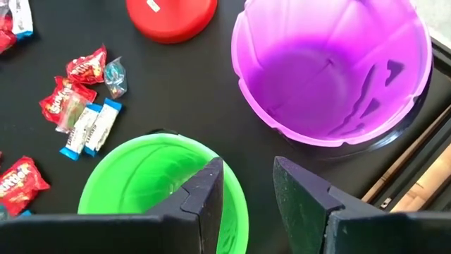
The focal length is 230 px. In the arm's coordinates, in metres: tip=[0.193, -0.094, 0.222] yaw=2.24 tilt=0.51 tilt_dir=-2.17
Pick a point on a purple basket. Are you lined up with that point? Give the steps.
Purple basket: at (331, 78)
Spot straight below the gripper: (263, 160)
Offset right in the image ≈ 0.098 m
Offset up in the image ≈ 0.116 m
Image right, in the arm's axes = (cos(yaw), sin(yaw)) = (cos(2.24), sin(2.24)) = (-0.620, 0.784)
Image up, in the arm's axes = (-sin(yaw), cos(yaw)) = (-0.784, -0.620)
Move = offset right × image right + offset up × image up = 0.098 × (-0.620, 0.784) + 0.116 × (-0.784, -0.620) = (-0.152, 0.005) m
New position = tip + move = (0.193, -0.094) + (-0.152, 0.005) = (0.041, -0.089) m
Length of the move = √((-0.152)² + 0.005²) = 0.152 m
Lined up (within 0.02 m)? 0.152 ≥ 0.02, so no
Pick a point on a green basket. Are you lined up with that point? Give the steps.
Green basket: at (141, 177)
Spot straight below the gripper: (263, 160)
Offset right in the image ≈ -0.156 m
Offset up in the image ≈ -0.023 m
Image right, in the arm's axes = (cos(yaw), sin(yaw)) = (cos(2.24), sin(2.24)) = (-0.620, 0.784)
Image up, in the arm's axes = (-sin(yaw), cos(yaw)) = (-0.784, -0.620)
Move = offset right × image right + offset up × image up = -0.156 × (-0.620, 0.784) + (-0.023) × (-0.784, -0.620) = (0.115, -0.108) m
New position = tip + move = (0.193, -0.094) + (0.115, -0.108) = (0.308, -0.202) m
Length of the move = √(0.115² + (-0.108)²) = 0.158 m
Lined up (within 0.02 m)? 0.158 ≥ 0.02, so no
